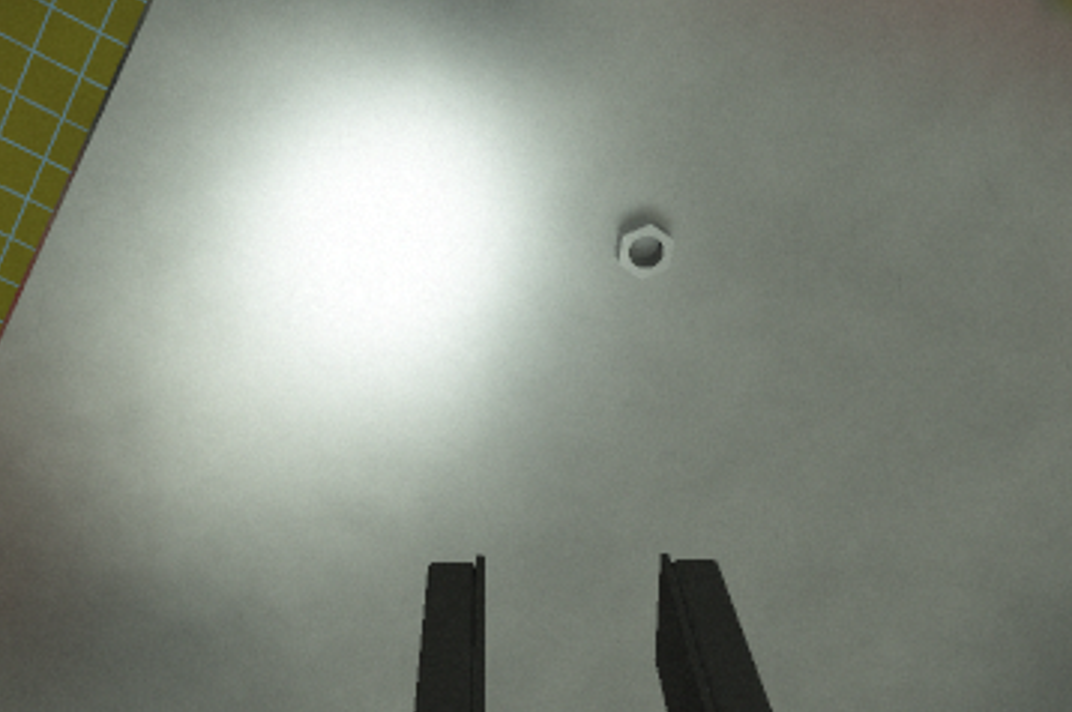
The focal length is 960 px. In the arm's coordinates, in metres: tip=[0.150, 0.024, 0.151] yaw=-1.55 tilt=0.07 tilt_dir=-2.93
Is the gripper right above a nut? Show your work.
Nut: at (654, 258)
Spot straight below the gripper: (514, 174)
Error right in the image ≈ 0.043 m
Error up in the image ≈ -0.027 m
Image right, in the arm's axes = (cos(yaw), sin(yaw)) = (cos(-1.55), sin(-1.55)) = (0.021, -1.000)
Image up, in the arm's axes = (-sin(yaw), cos(yaw)) = (1.000, 0.021)
Move = error right · image right + error up · image up = 0.043 · (0.021, -1.000) + (-0.027) · (1.000, 0.021) = (-0.026, -0.044) m
New position = tip + move = (0.150, 0.024) + (-0.026, -0.044) = (0.124, -0.020) m
Length of the move = √((-0.026)² + (-0.044)²) = 0.051 m
Lined up (within 0.02 m)? 0.051 ≥ 0.02, so no
